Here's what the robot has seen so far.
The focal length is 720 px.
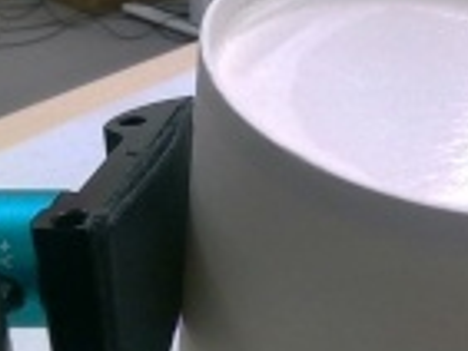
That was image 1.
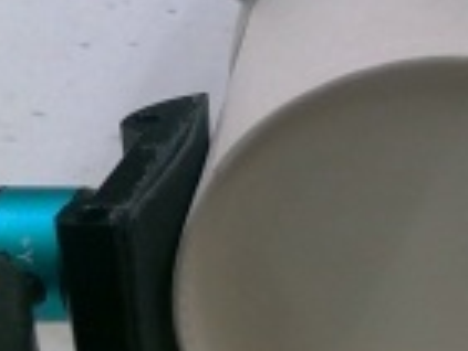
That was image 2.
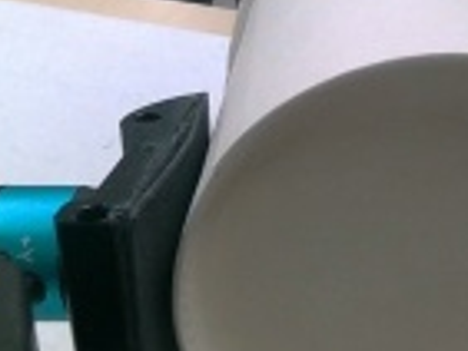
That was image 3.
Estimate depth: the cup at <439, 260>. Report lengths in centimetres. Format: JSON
{"result_cm": 7.3}
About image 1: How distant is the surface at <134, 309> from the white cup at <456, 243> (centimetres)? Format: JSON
{"result_cm": 3.8}
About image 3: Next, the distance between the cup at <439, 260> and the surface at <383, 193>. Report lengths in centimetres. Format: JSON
{"result_cm": 1.0}
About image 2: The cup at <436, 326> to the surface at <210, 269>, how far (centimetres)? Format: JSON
{"result_cm": 2.5}
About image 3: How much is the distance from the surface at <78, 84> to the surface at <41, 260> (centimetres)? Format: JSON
{"result_cm": 36.9}
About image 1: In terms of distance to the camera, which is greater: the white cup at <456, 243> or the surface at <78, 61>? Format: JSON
{"result": "surface at <78, 61>"}
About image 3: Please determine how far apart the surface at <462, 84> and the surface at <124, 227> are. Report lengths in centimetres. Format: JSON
{"result_cm": 3.6}
